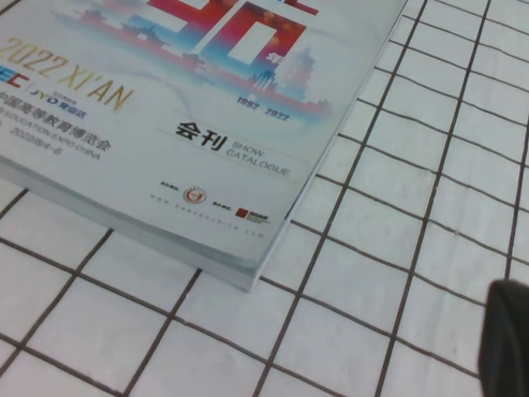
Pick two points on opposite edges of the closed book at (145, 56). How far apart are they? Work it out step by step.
True span ≈ 20.7 cm
Endpoints: (25, 0), (331, 143)
Apparent span = sqrt((331 - 25)^2 + (143 - 0)^2) = 338 px
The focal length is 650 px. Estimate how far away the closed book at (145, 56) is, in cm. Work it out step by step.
Distance from the camera = focal length * true span / apparent span = 650 * 20.7 / 338 = 39.8 cm
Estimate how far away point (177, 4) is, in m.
0.429
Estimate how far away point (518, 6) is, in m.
0.528
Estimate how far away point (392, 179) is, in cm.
37.2
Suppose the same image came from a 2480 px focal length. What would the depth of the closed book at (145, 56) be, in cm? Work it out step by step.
Distance from the camera = focal length * true span / apparent span = 2480 * 20.7 / 338 = 151.9 cm
